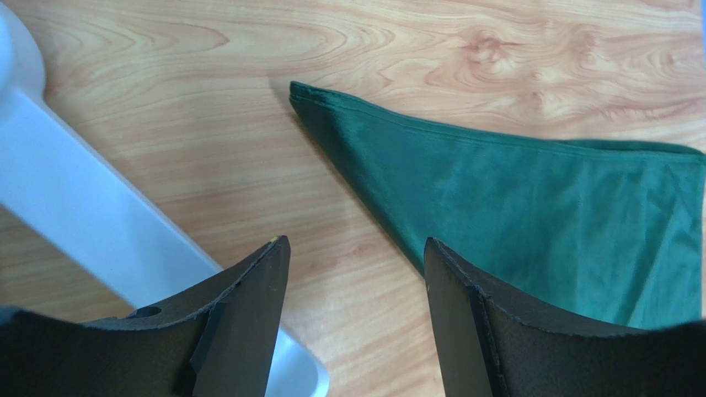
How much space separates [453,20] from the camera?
230 mm

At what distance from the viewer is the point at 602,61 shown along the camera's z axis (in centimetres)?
31.1

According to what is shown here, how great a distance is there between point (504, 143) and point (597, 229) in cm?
13.2

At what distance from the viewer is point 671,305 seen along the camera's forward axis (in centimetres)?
36.5

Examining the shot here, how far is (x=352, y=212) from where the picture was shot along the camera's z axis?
19.4cm

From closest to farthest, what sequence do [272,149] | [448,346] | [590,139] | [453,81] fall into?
[448,346] → [272,149] → [453,81] → [590,139]

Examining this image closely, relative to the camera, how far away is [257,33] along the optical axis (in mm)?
170

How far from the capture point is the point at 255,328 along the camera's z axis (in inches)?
4.01

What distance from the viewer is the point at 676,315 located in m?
0.37

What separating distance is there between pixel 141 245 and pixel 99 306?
36 millimetres

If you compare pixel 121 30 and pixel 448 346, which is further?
pixel 121 30

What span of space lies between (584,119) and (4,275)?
0.37 meters

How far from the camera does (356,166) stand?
0.19m

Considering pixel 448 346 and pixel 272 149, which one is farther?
pixel 272 149

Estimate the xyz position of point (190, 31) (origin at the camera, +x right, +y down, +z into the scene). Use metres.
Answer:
(-0.074, -0.075, 0.157)

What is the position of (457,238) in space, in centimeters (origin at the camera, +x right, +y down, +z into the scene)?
(6.4, 2.3, 22.9)

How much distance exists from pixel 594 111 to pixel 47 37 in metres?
0.36
